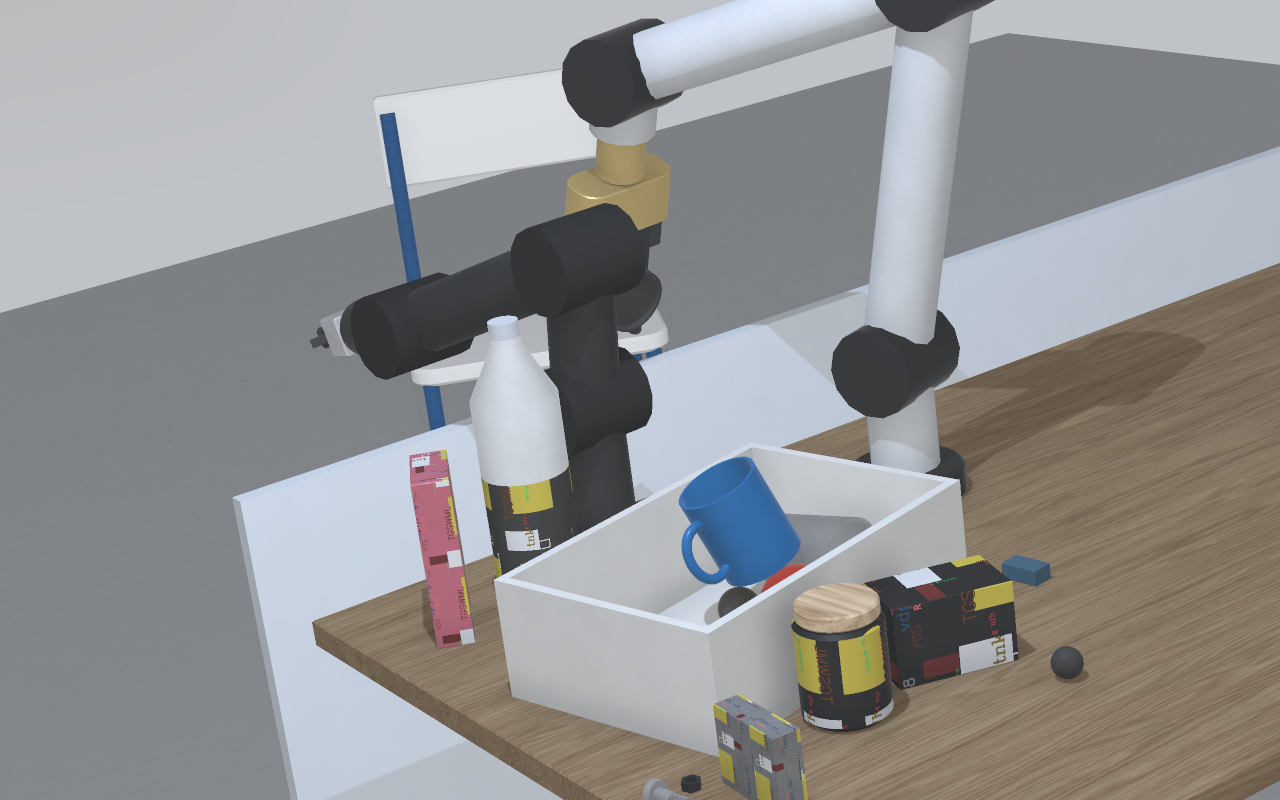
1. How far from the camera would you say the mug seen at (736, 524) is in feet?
7.4
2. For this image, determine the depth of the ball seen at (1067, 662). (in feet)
7.0
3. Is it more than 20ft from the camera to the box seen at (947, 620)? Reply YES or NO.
NO.
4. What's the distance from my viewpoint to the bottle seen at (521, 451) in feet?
7.7
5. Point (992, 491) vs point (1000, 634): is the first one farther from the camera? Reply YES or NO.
YES.
